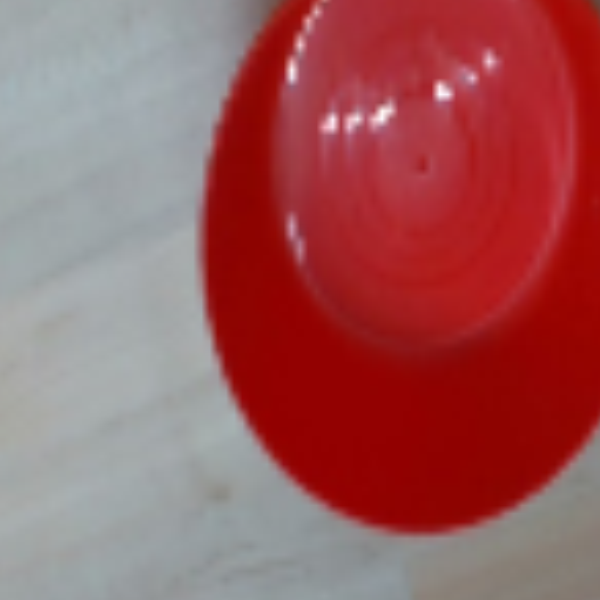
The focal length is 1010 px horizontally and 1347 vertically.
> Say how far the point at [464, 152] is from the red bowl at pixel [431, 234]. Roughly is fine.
2 centimetres
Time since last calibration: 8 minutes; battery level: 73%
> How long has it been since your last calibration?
It has been 8 minutes since my last calibration.
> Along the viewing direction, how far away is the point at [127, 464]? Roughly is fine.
33 centimetres
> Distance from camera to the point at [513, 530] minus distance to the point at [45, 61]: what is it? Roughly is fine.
4 centimetres
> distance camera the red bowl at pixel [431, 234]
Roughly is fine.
29 centimetres
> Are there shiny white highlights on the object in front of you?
Yes, there are several bright white highlights on it.
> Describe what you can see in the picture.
A glossy red bowl-like object with a wide rim is seen on a pale, wood-grained surface, partly cut off by the edges of the picture.
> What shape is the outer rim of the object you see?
Its outer rim looks oval from this angle.
